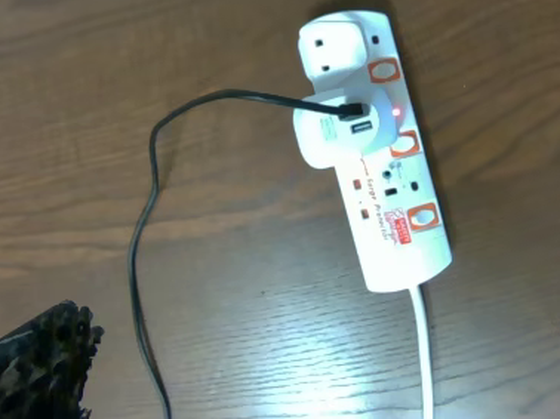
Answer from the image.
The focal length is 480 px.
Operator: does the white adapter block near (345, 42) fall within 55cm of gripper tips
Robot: Yes.
